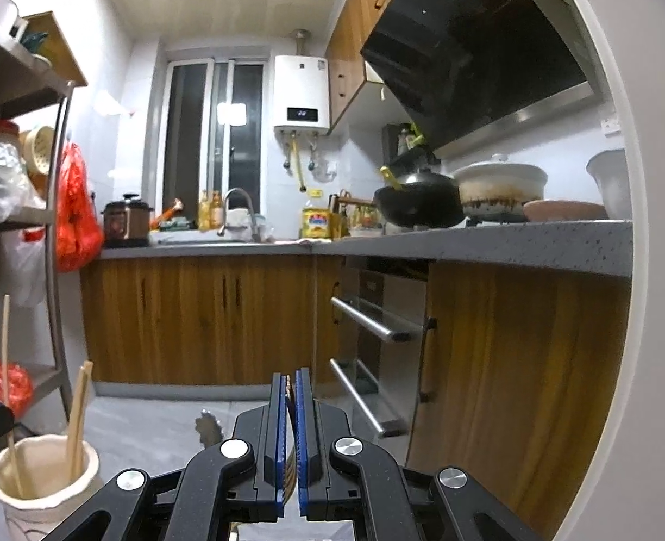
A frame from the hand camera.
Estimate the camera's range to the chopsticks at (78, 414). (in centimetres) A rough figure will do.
About 15 centimetres.
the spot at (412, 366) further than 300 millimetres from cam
yep
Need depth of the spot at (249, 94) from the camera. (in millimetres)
The camera is 2120 millimetres from the spot at (249, 94).
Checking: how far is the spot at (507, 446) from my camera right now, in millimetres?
Roughly 319 millimetres from the viewpoint.
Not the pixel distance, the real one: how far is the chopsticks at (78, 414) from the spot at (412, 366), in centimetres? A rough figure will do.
Somewhere around 55 centimetres.
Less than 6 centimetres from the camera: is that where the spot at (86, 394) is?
nope
